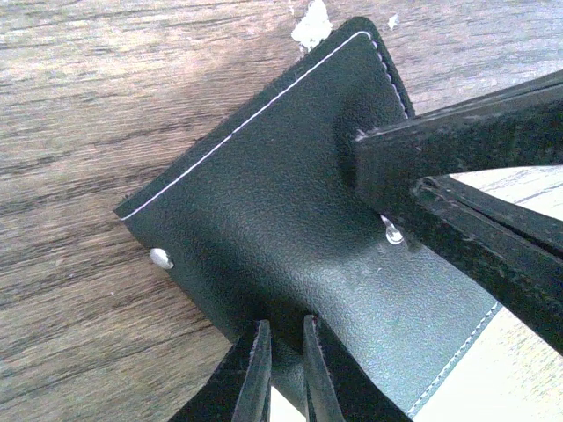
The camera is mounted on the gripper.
Prompt: Please report the distance between the lens and the surface at (15, 321).
Response: Approx. 7.9 cm

Prompt: What's the range from the camera to the surface at (173, 97)?
Response: Approx. 9.0 cm

Prompt: Between the surface at (40, 367) and the surface at (15, 321), how far is it?
Response: Approx. 1.3 cm

Prompt: Camera distance of the surface at (370, 115)?
Response: Approx. 9.1 cm

Prompt: Give me the depth of the surface at (189, 191).
Response: Approx. 7.9 cm

Prompt: What depth does the camera see the surface at (23, 99) at?
Response: Approx. 7.6 cm

Prompt: What distance is the surface at (40, 367) from the camera at?
Response: Approx. 8.1 cm

Prompt: How far from the camera would you say the surface at (86, 301) is?
Response: Approx. 8.4 cm

